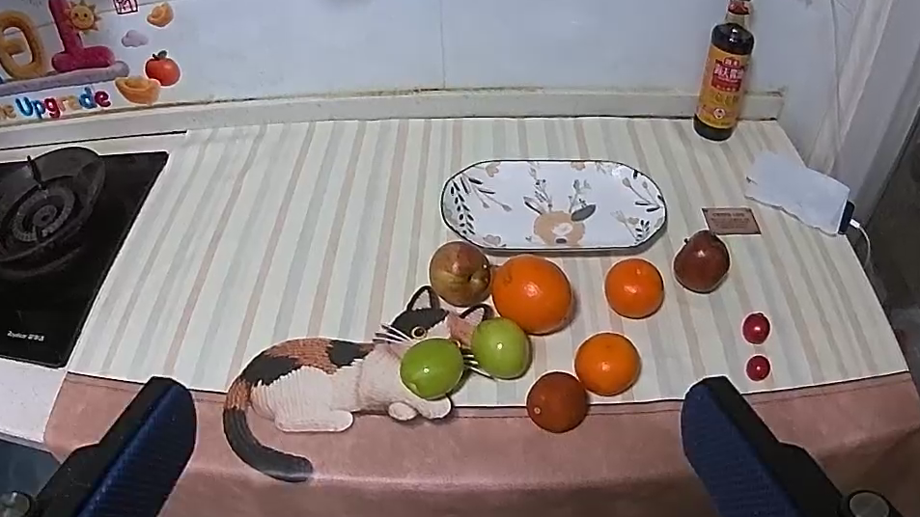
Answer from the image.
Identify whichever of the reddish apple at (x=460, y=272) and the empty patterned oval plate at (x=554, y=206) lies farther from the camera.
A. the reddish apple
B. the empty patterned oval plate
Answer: B.
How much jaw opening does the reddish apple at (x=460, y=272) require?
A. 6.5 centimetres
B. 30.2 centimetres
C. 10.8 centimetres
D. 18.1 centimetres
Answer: A.
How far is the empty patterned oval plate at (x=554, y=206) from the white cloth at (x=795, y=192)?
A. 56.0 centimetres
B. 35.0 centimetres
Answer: B.
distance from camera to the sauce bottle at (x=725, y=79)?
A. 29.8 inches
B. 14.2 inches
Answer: A.
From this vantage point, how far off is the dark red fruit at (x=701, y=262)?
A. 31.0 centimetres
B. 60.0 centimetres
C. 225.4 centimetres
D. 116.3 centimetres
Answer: B.
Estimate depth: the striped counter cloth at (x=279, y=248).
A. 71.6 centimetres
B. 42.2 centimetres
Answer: A.
